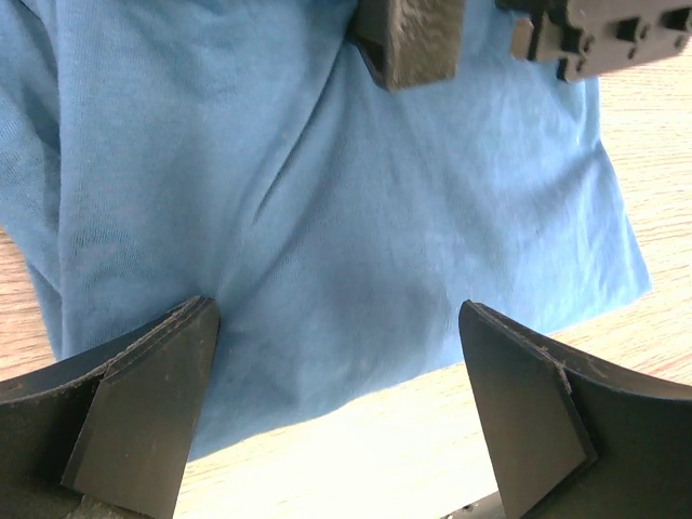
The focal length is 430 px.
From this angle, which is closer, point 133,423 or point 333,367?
point 133,423

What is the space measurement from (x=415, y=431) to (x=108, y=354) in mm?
152

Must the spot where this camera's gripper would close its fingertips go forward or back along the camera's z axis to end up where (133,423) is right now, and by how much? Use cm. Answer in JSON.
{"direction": "back", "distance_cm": 5.8}

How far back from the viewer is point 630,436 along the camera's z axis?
2.48 inches

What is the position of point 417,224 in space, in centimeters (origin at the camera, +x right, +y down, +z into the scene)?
(3.0, -1.6, 17.9)

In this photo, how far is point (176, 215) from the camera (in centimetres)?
13.8

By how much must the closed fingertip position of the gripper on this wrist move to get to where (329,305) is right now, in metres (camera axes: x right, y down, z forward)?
(-0.003, -0.002, 0.013)

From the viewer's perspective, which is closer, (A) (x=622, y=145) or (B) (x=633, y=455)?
(B) (x=633, y=455)

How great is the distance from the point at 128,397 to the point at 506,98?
18.9 centimetres

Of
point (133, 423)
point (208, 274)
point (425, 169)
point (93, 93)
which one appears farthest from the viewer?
point (425, 169)

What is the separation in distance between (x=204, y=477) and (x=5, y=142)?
13.2cm

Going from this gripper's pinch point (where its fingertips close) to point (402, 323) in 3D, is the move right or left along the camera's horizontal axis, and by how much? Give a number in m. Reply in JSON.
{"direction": "right", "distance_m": 0.026}

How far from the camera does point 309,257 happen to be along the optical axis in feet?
0.523

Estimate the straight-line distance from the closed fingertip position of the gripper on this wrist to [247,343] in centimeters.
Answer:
3.4

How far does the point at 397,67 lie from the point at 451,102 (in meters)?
0.080

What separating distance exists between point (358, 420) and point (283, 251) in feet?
0.287

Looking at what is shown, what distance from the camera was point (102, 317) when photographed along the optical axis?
0.424ft

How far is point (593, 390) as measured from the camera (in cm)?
7.3

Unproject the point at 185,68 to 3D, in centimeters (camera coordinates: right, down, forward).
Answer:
(-5.0, -6.0, 13.1)

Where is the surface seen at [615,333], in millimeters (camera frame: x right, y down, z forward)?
(170, 45, 266)

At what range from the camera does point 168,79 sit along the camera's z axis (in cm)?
12.9

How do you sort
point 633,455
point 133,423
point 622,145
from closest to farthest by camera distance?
1. point 633,455
2. point 133,423
3. point 622,145

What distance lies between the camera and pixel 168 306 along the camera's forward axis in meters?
0.140

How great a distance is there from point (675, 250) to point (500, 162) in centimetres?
18.5

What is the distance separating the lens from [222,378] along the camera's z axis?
0.146 m

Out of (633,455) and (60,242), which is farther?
(60,242)

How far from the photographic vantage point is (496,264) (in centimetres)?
19.5
